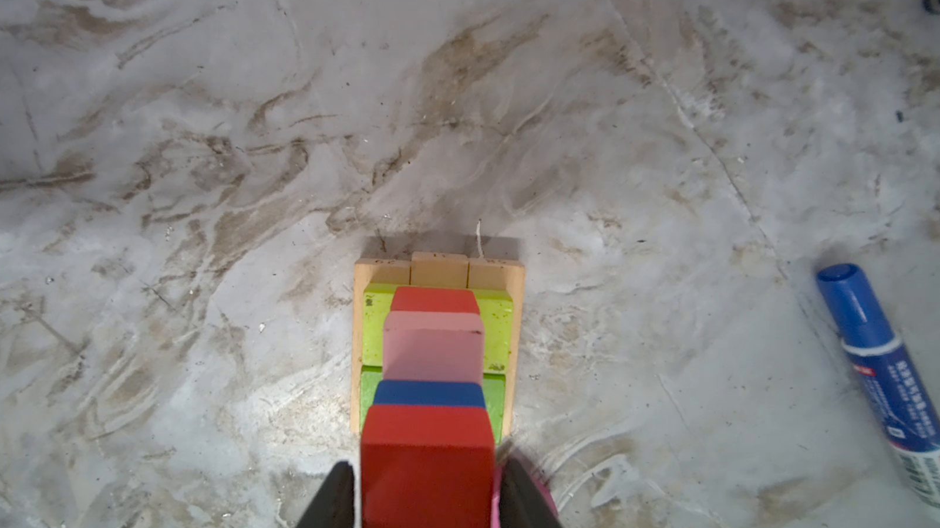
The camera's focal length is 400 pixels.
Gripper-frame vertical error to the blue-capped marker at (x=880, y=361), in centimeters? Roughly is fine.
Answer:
down by 3
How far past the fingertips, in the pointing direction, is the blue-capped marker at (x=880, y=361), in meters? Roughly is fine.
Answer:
0.07
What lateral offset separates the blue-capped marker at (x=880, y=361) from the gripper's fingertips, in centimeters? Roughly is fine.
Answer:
right by 20
